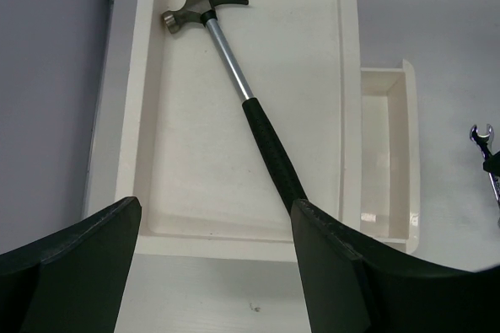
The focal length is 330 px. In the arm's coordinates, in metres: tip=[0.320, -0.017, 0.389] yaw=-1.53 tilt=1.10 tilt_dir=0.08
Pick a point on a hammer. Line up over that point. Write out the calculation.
Hammer: pixel (199, 8)
Spot straight below the gripper: (232, 221)
Offset right in the picture ≈ -0.029 m
Offset up in the picture ≈ 0.192 m
Picture right, in the arm's axes = (cos(yaw), sin(yaw)) = (cos(-1.53), sin(-1.53)) = (0.041, -0.999)
Picture up, in the arm's axes = (-sin(yaw), cos(yaw)) = (0.999, 0.041)
Move = offset right * picture right + offset up * picture up = -0.029 * (0.041, -0.999) + 0.192 * (0.999, 0.041) = (0.191, 0.037) m
Goal = tip + move = (0.320, -0.017) + (0.191, 0.037) = (0.511, 0.020) m
Length of the move = sqrt(0.191^2 + 0.037^2) = 0.195 m
Lined up before the move (within 0.02 m)? 0.195 >= 0.02, so no
